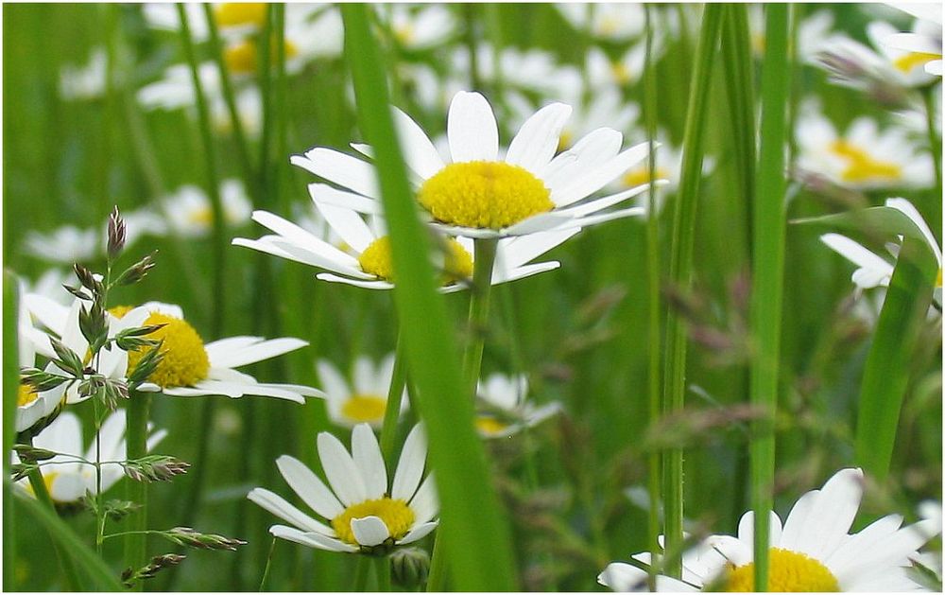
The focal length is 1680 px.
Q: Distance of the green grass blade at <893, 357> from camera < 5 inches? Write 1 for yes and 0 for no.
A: 0
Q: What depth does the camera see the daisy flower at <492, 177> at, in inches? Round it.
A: 8 inches
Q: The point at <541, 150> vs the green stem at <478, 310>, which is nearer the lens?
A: the green stem at <478, 310>
